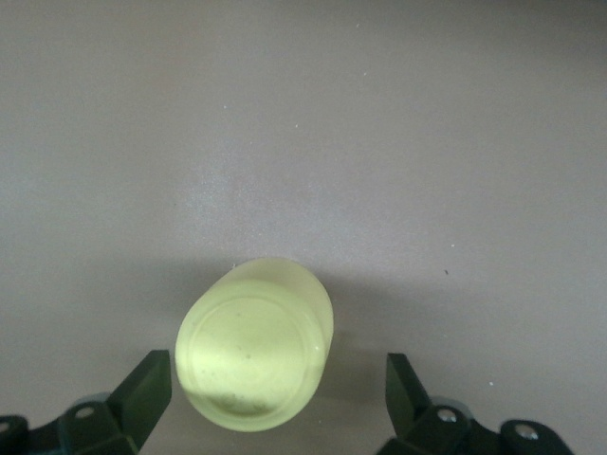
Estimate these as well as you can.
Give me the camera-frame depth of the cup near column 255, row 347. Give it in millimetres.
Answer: 132mm
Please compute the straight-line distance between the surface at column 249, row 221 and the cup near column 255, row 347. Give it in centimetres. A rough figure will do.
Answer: 10cm
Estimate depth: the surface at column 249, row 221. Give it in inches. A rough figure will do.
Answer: 9in
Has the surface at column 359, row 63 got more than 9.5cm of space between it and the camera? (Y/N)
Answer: Y
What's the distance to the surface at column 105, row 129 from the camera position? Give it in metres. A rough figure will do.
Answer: 0.23m
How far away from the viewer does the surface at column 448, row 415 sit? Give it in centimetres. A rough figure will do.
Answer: 10cm
